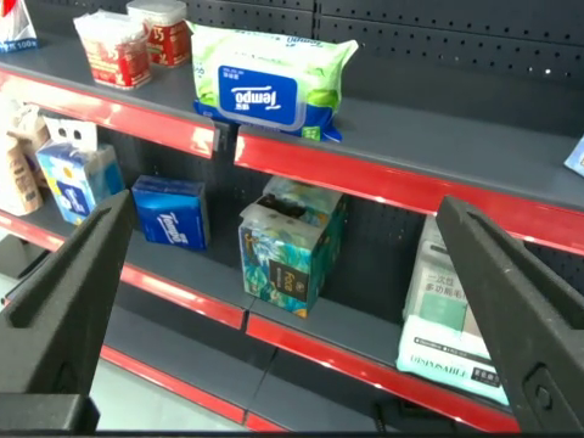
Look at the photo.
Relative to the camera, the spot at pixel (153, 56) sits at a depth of 61 centimetres.
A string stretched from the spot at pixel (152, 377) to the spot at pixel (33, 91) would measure 81 centimetres.
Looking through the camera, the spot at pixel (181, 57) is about 62 centimetres away.
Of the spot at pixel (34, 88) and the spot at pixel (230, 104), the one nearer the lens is the spot at pixel (230, 104).
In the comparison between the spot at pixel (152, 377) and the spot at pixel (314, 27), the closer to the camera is the spot at pixel (314, 27).
